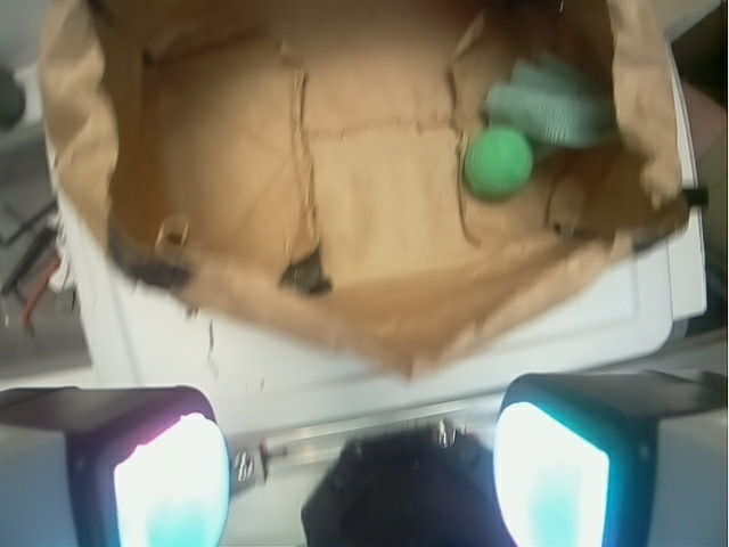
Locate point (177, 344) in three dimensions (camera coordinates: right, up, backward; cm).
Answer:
(-10.9, -4.2, -24.0)

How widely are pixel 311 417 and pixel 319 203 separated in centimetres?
14.3

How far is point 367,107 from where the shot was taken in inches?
10.25

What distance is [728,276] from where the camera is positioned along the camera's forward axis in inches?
9.52

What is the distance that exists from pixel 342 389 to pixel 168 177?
0.189m

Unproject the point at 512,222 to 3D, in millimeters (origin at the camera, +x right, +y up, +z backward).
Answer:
(115, 39, -259)

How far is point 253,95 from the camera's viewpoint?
0.262 meters

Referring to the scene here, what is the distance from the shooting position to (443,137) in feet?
0.855

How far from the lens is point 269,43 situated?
0.843 ft

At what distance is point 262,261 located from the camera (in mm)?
262

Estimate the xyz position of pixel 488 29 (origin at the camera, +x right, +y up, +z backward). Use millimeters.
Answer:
(94, 166, -239)

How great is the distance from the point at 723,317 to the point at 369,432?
262mm

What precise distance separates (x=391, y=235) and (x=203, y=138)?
151mm

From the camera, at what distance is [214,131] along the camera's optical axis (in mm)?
264

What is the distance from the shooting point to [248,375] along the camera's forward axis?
23.9 centimetres

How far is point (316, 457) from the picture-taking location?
237 millimetres

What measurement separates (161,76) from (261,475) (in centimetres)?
28.1

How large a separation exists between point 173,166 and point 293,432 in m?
0.201
